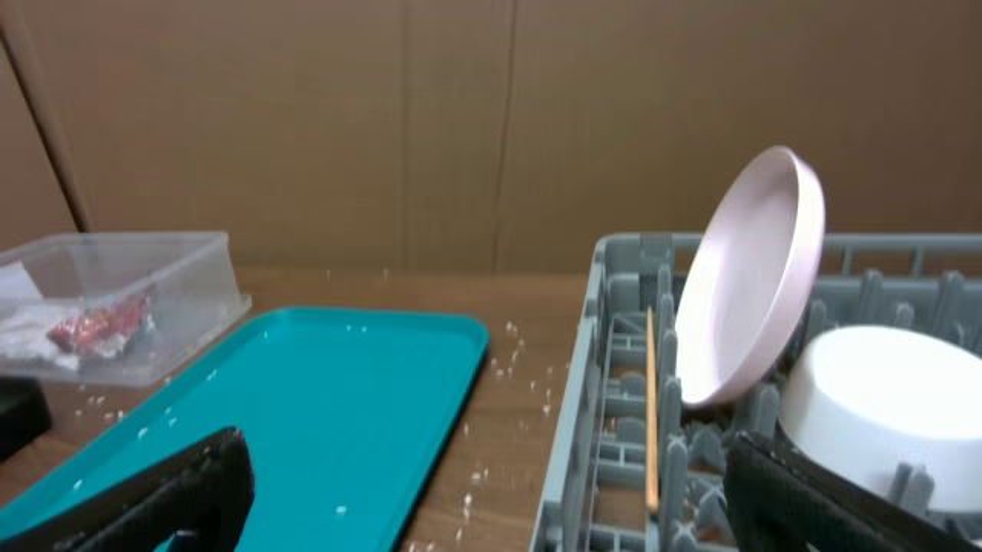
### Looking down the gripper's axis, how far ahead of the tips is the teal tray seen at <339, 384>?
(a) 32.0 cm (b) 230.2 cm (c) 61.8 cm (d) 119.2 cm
(a)

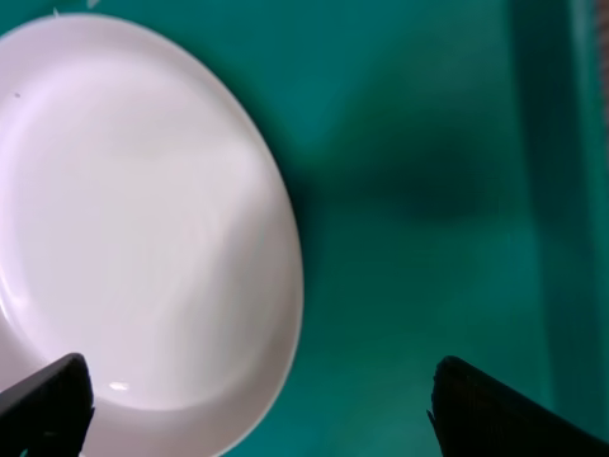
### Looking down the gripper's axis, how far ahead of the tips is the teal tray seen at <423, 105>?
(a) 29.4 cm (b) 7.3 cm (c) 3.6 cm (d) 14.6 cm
(b)

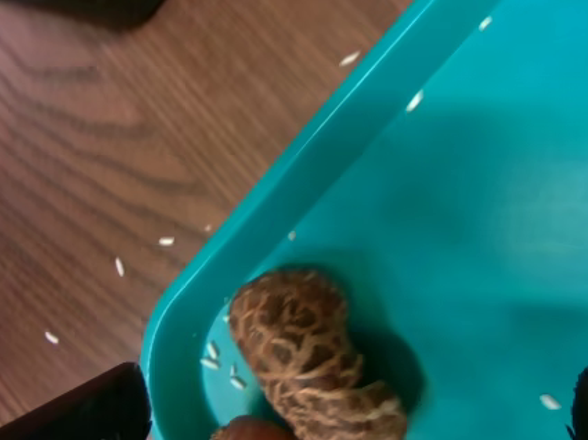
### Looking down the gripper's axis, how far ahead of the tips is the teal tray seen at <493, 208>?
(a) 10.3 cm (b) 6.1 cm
(b)

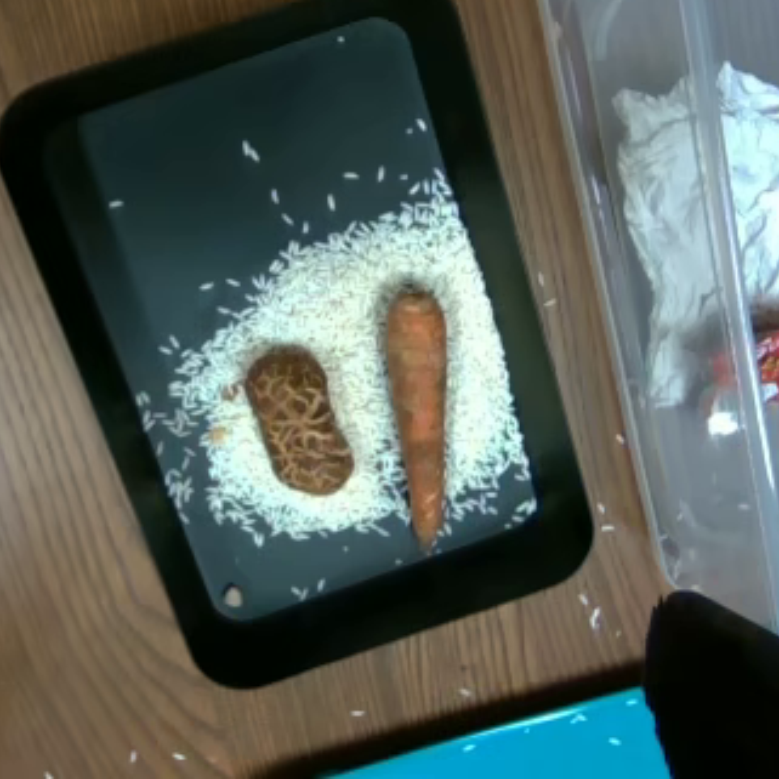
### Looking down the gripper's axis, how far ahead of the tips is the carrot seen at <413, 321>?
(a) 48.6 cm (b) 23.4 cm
(b)

